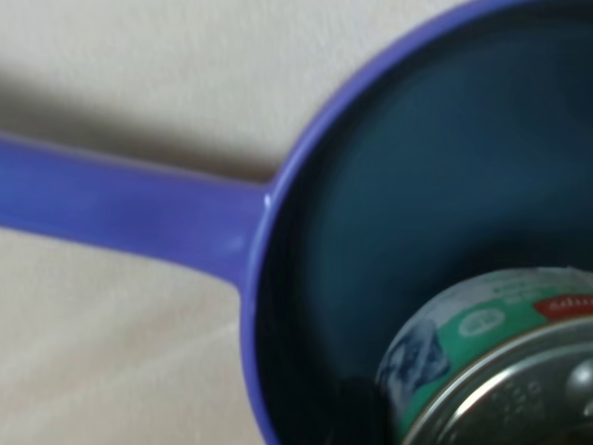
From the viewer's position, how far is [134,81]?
0.518 feet

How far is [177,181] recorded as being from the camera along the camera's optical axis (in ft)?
0.428

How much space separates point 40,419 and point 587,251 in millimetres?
167

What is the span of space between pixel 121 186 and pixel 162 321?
0.059m

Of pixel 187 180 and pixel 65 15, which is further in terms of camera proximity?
pixel 65 15

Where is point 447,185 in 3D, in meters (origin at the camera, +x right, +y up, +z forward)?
(0.042, 0.010, 0.169)

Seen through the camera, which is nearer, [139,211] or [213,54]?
[139,211]

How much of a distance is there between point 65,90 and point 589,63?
13.7 cm

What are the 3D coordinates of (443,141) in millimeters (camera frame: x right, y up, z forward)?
(40, 22, 165)

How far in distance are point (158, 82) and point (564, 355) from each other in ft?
0.377

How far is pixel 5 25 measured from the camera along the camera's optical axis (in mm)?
153

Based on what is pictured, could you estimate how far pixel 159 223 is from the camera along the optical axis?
5.08 inches

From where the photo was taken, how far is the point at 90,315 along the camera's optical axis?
17.3cm

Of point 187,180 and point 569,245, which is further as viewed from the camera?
point 569,245

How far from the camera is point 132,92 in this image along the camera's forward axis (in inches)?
6.24

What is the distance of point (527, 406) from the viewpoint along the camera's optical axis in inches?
3.85

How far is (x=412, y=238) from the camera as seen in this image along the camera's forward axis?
173 mm

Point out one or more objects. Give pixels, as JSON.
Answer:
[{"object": "tin", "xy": [501, 364]}]
